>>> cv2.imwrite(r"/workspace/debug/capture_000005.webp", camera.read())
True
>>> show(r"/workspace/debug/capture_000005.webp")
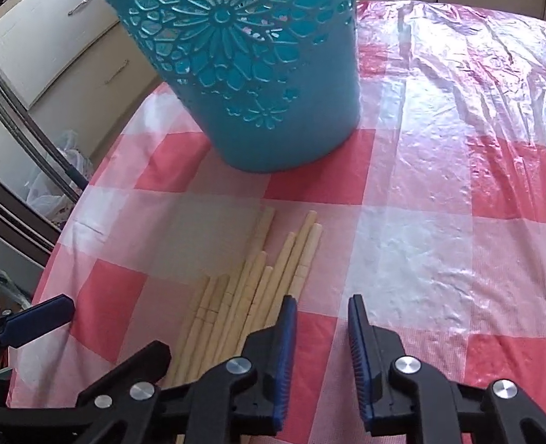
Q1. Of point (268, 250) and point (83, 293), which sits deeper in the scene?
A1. point (83, 293)

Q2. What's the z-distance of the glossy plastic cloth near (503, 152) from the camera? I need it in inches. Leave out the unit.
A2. 5.4

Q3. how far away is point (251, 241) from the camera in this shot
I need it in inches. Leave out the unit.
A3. 6.3

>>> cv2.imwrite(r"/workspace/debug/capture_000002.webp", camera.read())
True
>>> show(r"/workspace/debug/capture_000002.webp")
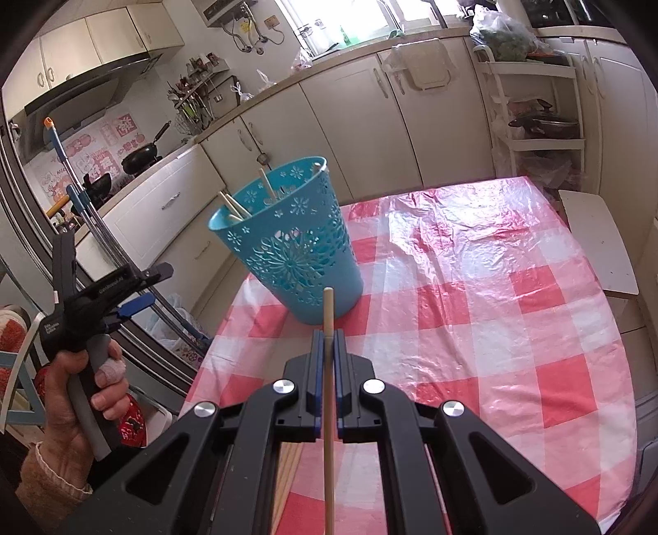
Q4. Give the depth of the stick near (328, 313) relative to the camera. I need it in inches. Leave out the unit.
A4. 5.5

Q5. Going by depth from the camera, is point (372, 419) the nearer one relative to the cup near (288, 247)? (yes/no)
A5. Yes

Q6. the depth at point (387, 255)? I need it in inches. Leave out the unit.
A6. 12.9

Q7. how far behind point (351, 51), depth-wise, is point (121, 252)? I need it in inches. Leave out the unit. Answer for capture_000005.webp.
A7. 2.0

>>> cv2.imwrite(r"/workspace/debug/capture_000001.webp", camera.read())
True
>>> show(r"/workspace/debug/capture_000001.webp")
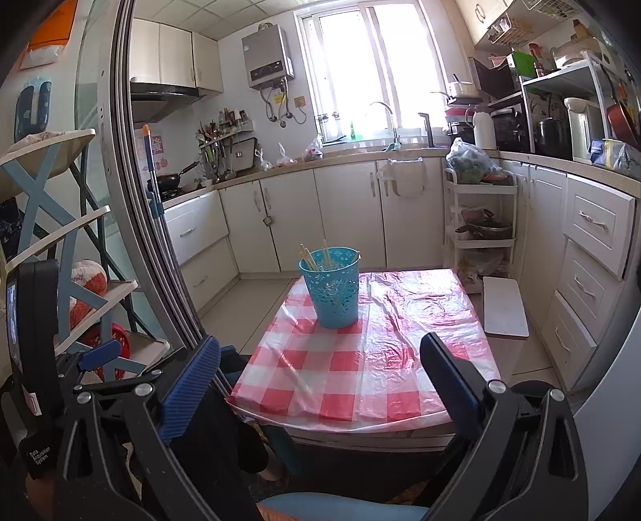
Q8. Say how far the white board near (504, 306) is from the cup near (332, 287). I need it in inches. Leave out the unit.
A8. 26.5

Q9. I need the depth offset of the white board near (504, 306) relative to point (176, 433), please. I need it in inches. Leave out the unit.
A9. 24.9

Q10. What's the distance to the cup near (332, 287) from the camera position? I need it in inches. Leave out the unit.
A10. 19.8

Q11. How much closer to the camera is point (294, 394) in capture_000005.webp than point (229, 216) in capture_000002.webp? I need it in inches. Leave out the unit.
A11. 5.9

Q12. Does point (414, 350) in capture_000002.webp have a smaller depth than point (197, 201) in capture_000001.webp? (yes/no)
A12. Yes

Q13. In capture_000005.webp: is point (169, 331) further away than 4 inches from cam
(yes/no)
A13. Yes

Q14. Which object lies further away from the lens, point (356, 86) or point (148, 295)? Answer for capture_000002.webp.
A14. point (356, 86)

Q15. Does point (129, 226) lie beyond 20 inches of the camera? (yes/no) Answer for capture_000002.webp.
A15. Yes

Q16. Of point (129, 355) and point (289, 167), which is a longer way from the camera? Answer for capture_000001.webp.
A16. point (289, 167)

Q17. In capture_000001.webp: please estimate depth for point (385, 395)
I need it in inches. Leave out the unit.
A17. 14.3

